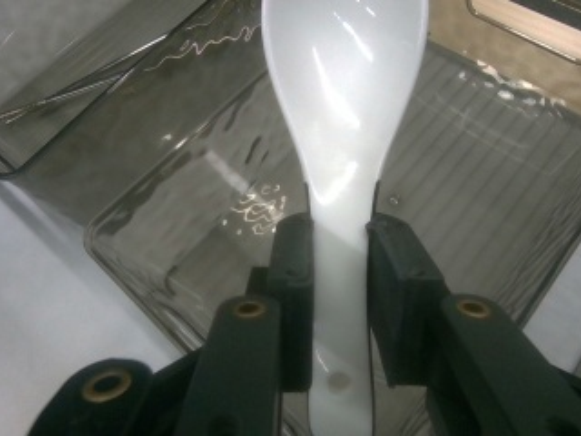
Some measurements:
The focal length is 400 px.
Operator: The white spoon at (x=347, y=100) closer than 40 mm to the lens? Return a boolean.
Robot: false
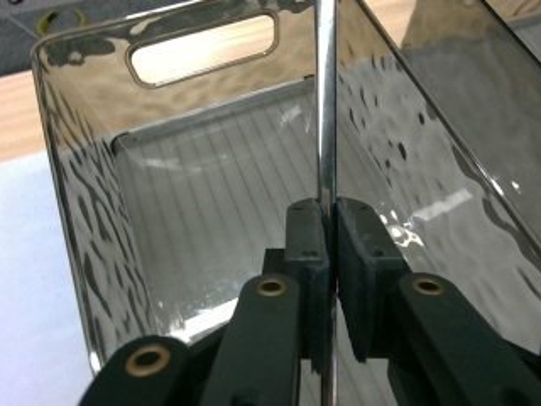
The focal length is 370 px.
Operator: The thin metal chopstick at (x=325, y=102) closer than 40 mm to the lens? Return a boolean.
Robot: false
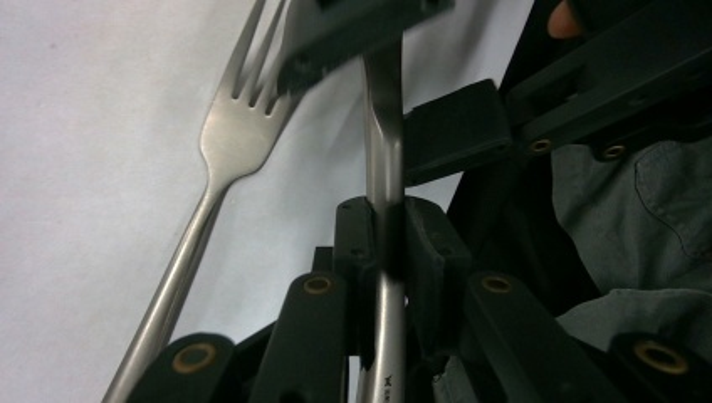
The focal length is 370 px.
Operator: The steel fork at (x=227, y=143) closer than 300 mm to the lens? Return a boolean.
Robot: true
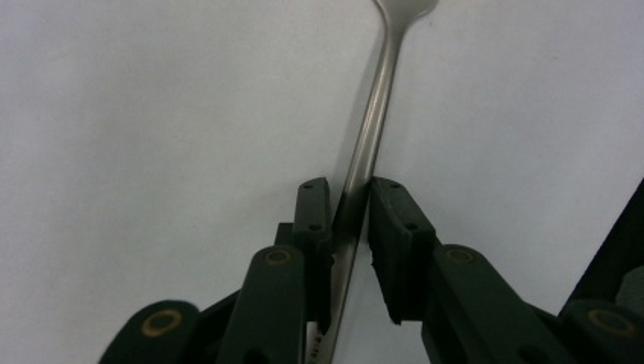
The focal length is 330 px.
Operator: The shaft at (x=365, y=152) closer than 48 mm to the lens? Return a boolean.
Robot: false
